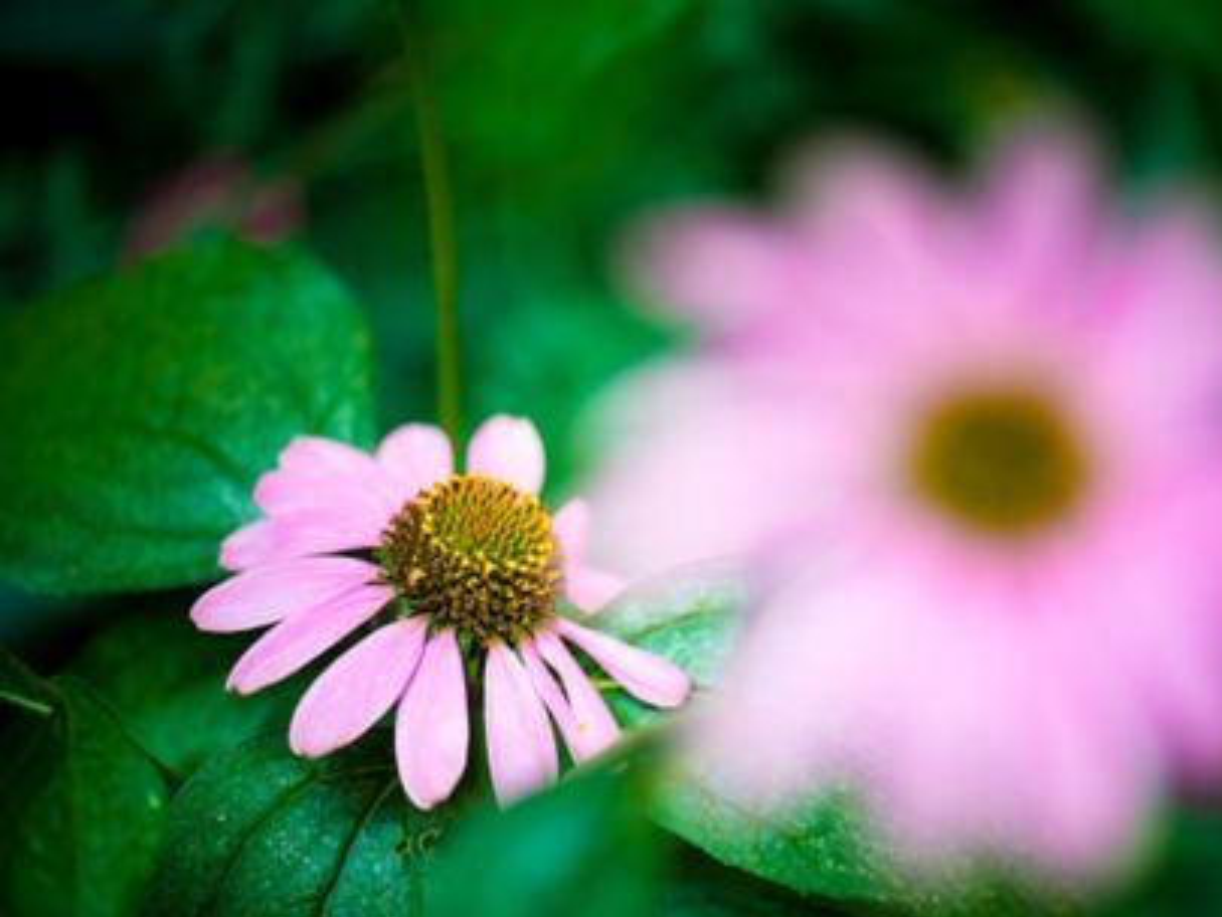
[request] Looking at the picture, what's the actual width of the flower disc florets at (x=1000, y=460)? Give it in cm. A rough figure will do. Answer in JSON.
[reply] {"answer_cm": 2}
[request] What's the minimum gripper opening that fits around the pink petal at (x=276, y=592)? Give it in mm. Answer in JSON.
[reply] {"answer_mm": 8}
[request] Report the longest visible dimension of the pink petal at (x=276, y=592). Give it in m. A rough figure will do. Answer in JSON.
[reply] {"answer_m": 0.03}
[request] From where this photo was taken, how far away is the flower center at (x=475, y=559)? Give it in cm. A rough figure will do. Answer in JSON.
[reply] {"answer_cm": 33}
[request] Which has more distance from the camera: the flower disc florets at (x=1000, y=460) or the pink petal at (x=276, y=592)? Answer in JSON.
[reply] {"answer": "pink petal"}
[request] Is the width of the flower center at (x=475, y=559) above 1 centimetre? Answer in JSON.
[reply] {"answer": true}
